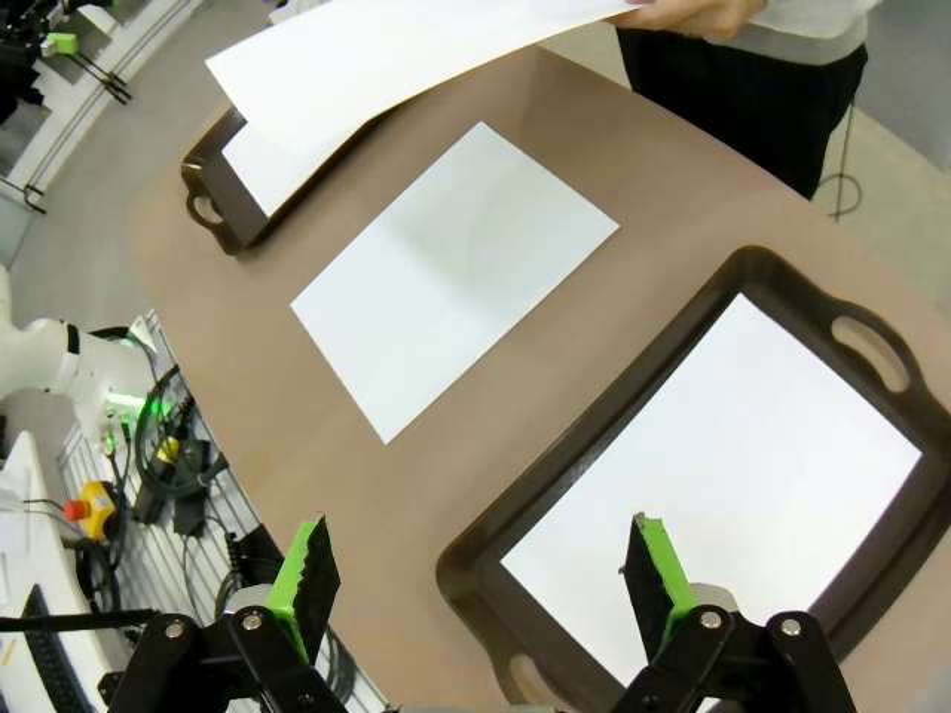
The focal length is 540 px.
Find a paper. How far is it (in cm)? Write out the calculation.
Position in the image: (483, 236)
Edge pixels: (335, 373), (549, 173)
Span in pixels = √((549 − 335)² + (373 − 173)²) = 293 px
Physical span ≈ 29.4 cm
Distance = focal length × physical span / span in pixels = 540 × 29.4 / 293 = 54.2 cm
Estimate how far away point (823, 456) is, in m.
0.36
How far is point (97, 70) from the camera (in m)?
2.70
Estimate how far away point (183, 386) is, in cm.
78.6
